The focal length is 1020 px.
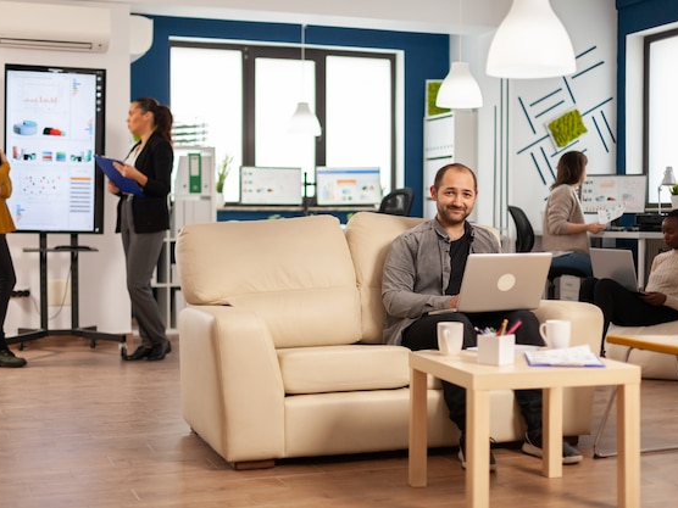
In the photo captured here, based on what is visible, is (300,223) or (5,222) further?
(5,222)

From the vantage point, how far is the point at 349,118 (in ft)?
32.7

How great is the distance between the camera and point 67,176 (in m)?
6.45

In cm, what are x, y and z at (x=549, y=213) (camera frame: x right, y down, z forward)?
(141, -27, 679)

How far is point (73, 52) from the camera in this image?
22.3 ft

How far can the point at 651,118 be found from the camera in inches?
353

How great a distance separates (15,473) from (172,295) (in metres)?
4.24

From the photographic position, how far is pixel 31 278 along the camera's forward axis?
266 inches

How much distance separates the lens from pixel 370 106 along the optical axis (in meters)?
9.99

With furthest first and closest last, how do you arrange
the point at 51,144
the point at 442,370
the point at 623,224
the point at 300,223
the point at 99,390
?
the point at 623,224
the point at 51,144
the point at 99,390
the point at 300,223
the point at 442,370

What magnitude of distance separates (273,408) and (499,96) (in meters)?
5.90

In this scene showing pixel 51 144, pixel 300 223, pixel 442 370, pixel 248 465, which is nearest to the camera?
pixel 442 370

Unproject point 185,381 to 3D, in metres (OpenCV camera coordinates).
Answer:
(-0.59, 0.49, 3.92)

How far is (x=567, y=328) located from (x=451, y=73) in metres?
4.66

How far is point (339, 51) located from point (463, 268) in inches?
247

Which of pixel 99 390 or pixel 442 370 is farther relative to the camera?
pixel 99 390

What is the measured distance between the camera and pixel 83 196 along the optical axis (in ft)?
21.2

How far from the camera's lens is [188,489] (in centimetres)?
318

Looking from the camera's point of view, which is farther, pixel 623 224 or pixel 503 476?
pixel 623 224

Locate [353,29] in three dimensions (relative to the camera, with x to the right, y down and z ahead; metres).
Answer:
(0.13, -2.14, 9.68)

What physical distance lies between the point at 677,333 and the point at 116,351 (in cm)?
344

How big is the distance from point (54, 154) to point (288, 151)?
3.60m

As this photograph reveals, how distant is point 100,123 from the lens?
6558mm
